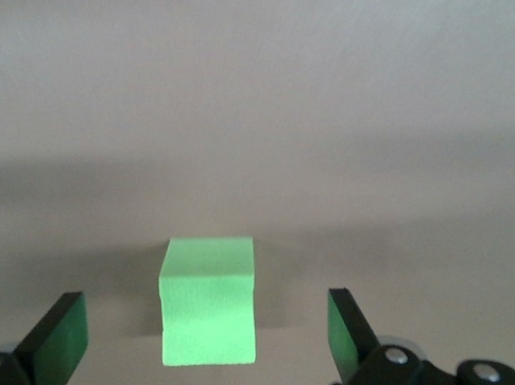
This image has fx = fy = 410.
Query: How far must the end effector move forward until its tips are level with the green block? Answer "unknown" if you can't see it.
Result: 3.3 inches
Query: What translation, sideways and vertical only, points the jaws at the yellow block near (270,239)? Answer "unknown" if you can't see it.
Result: unknown
